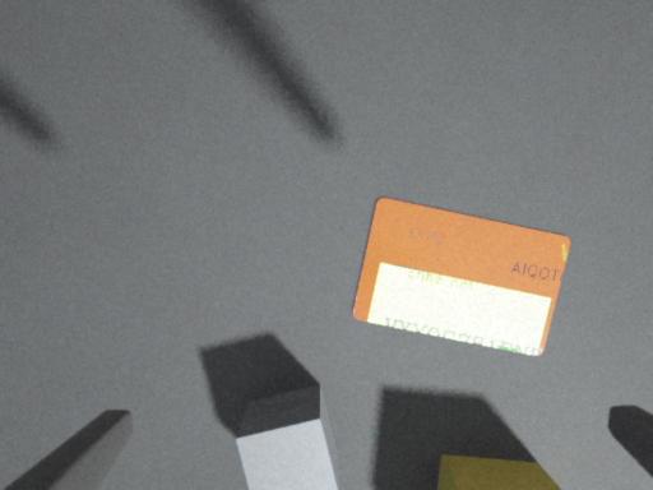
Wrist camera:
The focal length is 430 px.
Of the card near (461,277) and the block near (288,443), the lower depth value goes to the block.
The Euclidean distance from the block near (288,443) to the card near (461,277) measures 9.8 centimetres.
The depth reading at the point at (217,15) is 17.8 centimetres.
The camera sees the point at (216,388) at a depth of 19.0 centimetres.
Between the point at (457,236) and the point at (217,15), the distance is 13.7 centimetres.
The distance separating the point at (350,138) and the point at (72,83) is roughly 11.9 centimetres.
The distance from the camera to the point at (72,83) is 18.0 centimetres.
